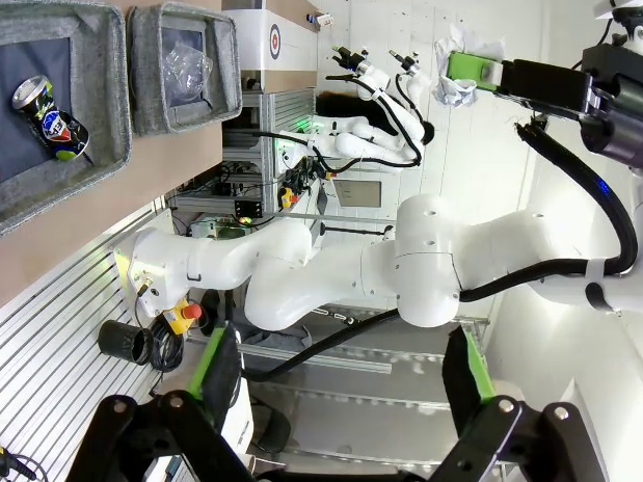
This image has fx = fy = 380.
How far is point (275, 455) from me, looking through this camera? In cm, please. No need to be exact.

262 cm

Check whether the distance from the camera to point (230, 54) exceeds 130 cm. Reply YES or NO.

NO

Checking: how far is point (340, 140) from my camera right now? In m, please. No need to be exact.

1.77 m

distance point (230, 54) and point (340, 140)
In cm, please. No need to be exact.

109 cm

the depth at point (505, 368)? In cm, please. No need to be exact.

299 cm

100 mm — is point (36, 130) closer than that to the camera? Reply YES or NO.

NO

